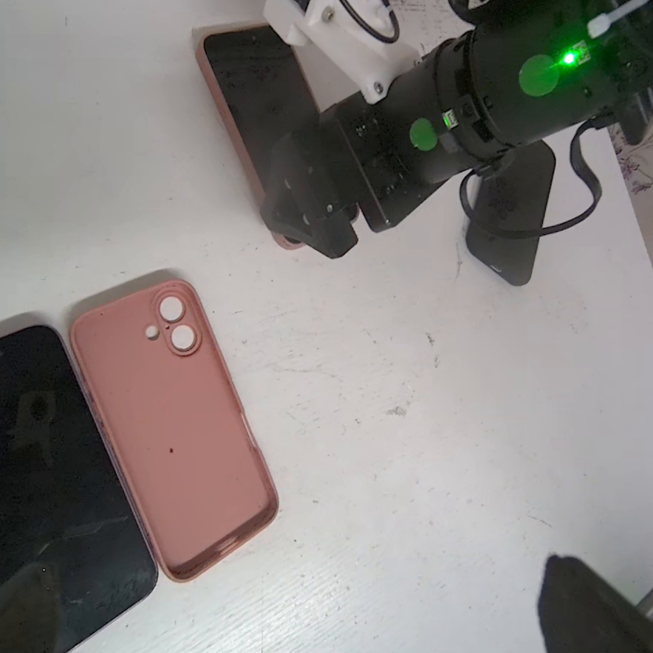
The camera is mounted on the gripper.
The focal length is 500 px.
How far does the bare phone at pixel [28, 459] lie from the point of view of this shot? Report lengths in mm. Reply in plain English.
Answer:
In this image, the depth of the bare phone at pixel [28, 459] is roughly 252 mm.
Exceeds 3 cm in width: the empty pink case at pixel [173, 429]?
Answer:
Yes.
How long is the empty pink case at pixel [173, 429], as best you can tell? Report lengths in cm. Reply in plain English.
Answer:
In real life, the empty pink case at pixel [173, 429] is about 15.4 cm long.
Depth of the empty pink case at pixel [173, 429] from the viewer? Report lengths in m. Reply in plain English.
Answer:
From the viewpoint of this photo, the empty pink case at pixel [173, 429] is 0.290 m away.
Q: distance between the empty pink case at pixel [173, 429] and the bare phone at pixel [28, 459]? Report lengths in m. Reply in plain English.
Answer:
The segment joining the empty pink case at pixel [173, 429] and the bare phone at pixel [28, 459] has a length of 0.074 m.
